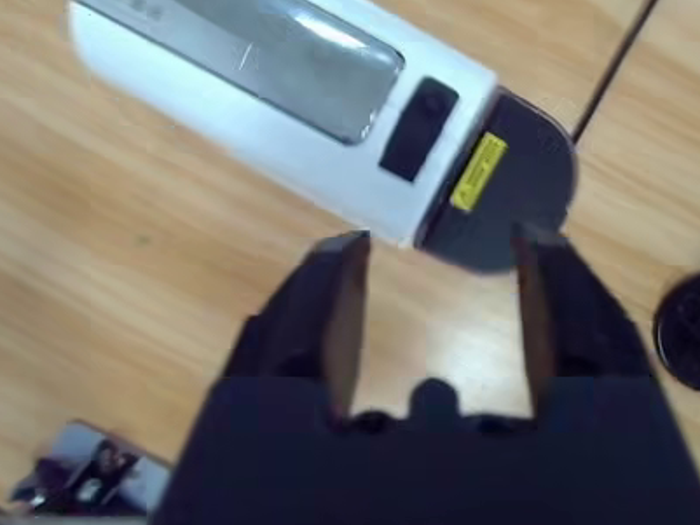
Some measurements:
**Question:** Looking at this photo, what's the depth of the surface at <660, 255>? (Unit: cm)
**Answer:** 43.1 cm

**Question:** What distance separates the machine at pixel <260, 81> from the camera? (Unit: cm)
**Answer:** 24.6 cm

**Question:** Is the surface at <676, 220> out past 100 cm from the camera? (yes/no)
**Answer:** no

**Question:** what depth is the tank lid at pixel <496, 177> at
(Unit: cm)
**Answer:** 28.4 cm

**Question:** what is distance of the surface at <611, 110> to the camera
(Unit: cm)
**Answer:** 43.1 cm

**Question:** Tell me the distance from the camera to the surface at <75, 208>. (Unit: cm)
**Answer:** 49.3 cm

**Question:** Guess how far the surface at <72, 225> is from the lens. (Unit: cm)
**Answer:** 49.4 cm

